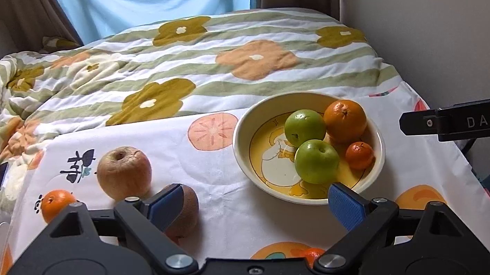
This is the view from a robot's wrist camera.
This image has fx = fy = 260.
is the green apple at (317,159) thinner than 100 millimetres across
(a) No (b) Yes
(b) Yes
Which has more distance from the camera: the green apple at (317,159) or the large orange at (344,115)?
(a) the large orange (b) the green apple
(a) the large orange
